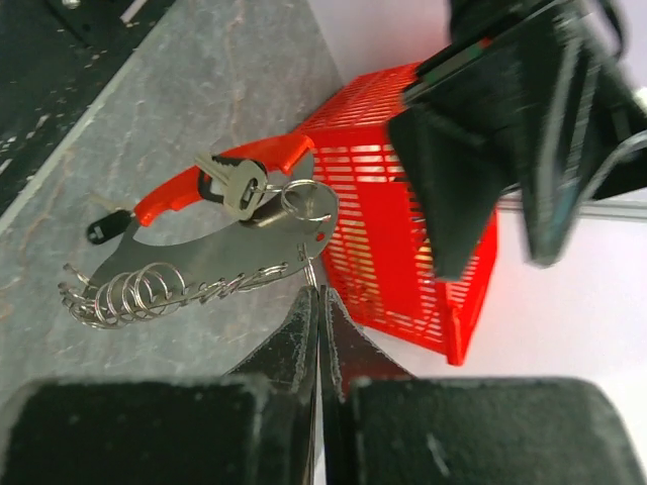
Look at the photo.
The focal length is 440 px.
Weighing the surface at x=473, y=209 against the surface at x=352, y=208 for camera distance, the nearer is the surface at x=473, y=209.
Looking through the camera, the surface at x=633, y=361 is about 29.2 inches away.
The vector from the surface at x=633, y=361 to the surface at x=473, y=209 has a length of 29.9 inches.
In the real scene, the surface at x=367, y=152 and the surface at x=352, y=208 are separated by 4.0 inches, point to point.
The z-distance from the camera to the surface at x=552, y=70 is 5.7 inches.
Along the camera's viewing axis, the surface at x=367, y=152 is 22.0 inches out.
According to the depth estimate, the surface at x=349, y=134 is 22.0 inches from the camera.
